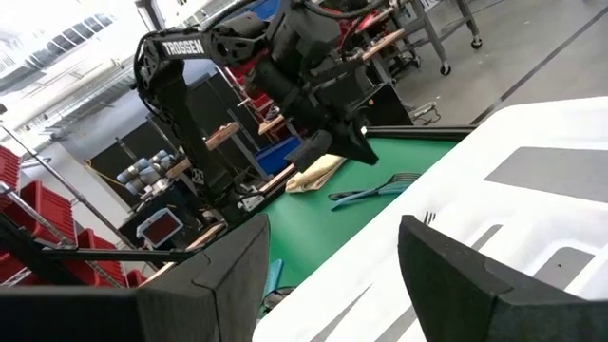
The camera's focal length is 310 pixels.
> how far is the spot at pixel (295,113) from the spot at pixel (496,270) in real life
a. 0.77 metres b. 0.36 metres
b
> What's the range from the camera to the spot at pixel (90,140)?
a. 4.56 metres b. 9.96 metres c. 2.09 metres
a
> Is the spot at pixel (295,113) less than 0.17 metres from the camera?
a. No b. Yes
a
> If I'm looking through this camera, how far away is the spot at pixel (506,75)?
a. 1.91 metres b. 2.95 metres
b
